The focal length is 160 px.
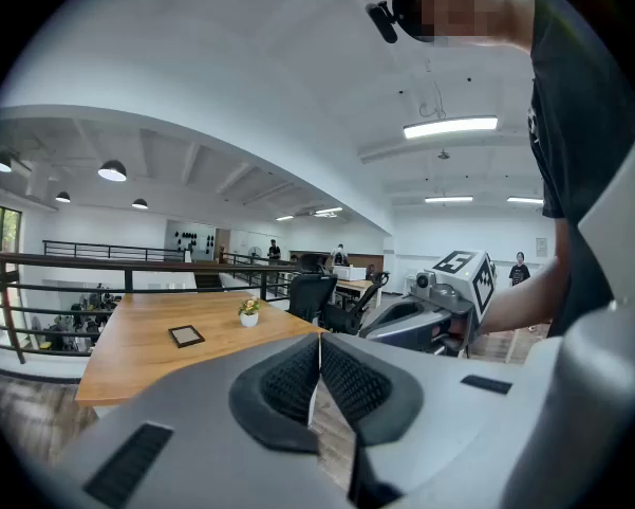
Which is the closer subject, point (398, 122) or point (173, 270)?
point (173, 270)

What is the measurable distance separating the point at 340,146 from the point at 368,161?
0.809 m

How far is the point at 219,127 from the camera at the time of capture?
1.135 m

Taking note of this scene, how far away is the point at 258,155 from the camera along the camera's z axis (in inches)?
58.60

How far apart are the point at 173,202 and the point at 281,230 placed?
4192 millimetres

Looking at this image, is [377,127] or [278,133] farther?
[377,127]

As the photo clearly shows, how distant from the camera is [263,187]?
17.008ft

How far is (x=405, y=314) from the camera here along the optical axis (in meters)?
0.191

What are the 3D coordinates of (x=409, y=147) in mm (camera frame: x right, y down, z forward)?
(1686, -1964, 2368)

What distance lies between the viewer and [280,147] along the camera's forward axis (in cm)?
171.5

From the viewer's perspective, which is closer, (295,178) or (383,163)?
(295,178)

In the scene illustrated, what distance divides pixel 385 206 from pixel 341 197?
2.430 metres

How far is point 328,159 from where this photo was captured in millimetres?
2441

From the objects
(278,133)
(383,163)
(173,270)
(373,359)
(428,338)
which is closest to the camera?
(373,359)

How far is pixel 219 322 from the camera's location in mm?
714

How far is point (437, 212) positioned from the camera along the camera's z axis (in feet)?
14.244

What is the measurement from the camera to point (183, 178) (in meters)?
4.058

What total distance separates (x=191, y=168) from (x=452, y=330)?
5985 millimetres

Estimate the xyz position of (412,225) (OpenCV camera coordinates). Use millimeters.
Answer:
(3153, -952, 4796)

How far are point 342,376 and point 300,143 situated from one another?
2515mm

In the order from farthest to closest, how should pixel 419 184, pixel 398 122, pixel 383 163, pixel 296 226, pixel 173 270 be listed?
pixel 296 226 > pixel 419 184 > pixel 383 163 > pixel 398 122 > pixel 173 270

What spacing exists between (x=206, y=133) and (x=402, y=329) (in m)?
1.840

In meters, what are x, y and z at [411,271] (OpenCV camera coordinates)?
(3.071, 0.550, 4.752)
